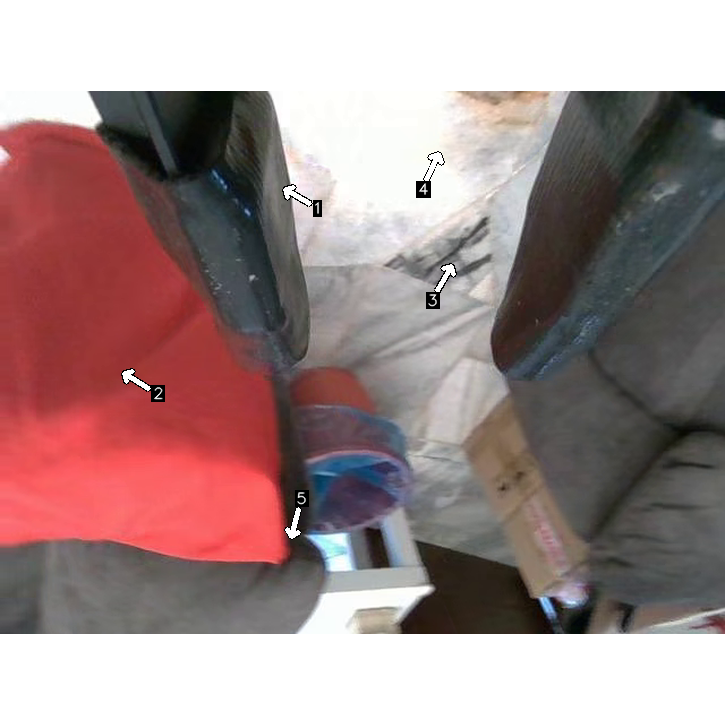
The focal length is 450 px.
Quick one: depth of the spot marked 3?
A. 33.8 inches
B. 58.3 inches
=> A.
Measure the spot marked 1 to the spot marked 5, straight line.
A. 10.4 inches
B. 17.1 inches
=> B.
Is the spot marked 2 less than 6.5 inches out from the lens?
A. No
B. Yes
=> A.
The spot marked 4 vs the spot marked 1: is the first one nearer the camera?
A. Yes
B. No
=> B.
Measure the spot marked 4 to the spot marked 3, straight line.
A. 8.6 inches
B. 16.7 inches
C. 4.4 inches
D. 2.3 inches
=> A.
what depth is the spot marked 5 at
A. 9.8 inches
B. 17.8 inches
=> B.
